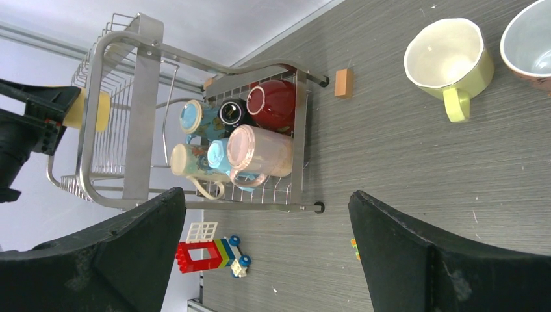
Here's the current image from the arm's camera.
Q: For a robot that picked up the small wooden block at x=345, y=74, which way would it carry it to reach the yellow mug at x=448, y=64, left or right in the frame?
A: right
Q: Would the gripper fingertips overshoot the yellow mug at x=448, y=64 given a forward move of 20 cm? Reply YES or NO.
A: NO
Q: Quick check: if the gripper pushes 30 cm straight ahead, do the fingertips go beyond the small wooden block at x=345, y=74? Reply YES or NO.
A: NO
